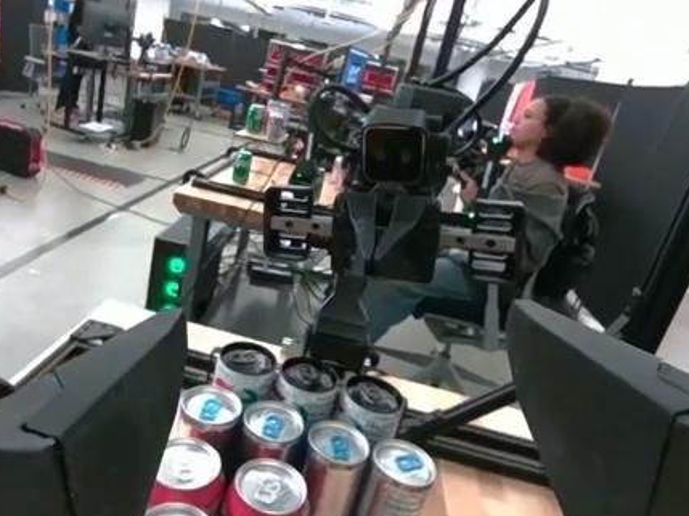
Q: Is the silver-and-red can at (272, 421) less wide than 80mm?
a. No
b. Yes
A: b.
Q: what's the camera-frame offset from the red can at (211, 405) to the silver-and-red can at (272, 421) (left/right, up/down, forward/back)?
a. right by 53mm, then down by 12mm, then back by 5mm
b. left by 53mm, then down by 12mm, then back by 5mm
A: a.
